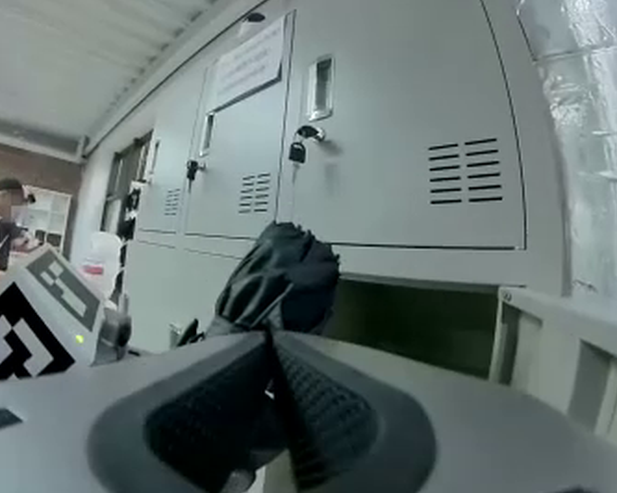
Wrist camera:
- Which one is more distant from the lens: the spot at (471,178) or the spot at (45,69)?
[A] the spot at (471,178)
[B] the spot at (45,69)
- [B] the spot at (45,69)
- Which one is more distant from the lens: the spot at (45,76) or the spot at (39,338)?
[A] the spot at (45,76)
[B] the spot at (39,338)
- [A] the spot at (45,76)
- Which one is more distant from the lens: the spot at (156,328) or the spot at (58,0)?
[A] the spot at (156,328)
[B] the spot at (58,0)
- [B] the spot at (58,0)
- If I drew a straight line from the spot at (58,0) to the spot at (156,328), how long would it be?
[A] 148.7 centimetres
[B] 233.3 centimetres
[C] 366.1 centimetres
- [B] 233.3 centimetres
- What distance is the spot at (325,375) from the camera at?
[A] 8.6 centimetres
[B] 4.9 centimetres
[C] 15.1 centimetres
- [A] 8.6 centimetres
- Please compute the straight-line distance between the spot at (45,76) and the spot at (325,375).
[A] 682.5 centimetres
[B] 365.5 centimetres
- [B] 365.5 centimetres
